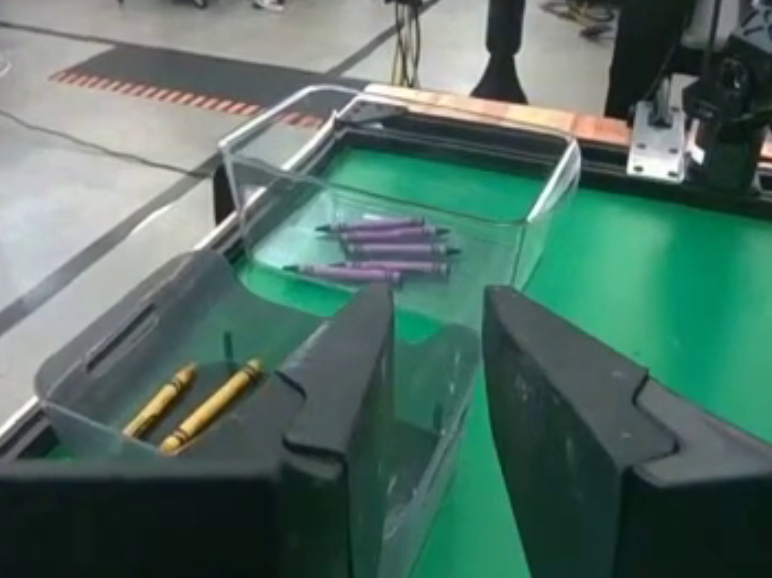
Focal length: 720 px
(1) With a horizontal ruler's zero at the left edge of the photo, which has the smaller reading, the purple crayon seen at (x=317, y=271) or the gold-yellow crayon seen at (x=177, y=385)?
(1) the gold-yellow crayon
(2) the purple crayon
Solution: (1) the gold-yellow crayon
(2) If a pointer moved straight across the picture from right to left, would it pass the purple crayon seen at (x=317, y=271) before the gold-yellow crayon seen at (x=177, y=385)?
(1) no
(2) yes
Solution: (2) yes
